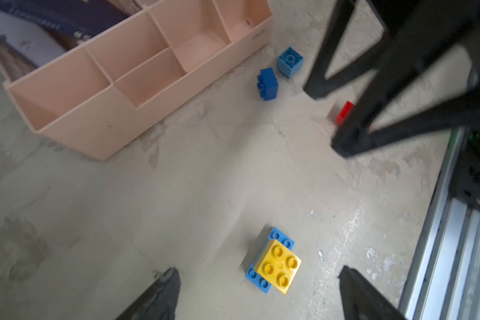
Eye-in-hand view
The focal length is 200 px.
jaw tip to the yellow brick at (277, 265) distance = 0.086 meters
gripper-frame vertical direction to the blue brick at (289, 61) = up
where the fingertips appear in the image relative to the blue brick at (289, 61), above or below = below
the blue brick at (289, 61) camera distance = 0.313 meters
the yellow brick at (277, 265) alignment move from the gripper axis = 0.012 meters right; 0.064 meters down
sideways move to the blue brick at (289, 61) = 0.041 meters right
